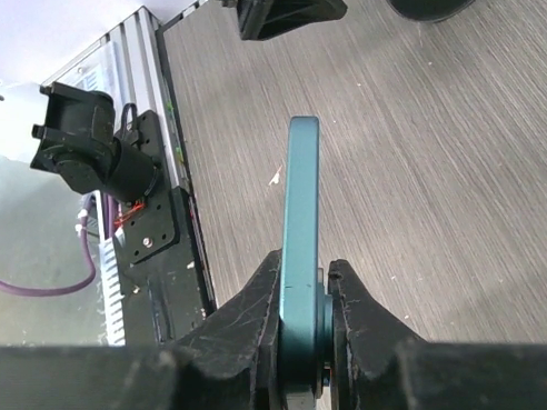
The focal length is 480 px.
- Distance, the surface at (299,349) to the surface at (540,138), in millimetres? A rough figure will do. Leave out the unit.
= 359
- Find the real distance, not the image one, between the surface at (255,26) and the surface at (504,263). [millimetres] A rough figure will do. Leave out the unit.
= 254
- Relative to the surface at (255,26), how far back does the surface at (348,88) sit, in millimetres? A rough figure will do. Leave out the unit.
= 159
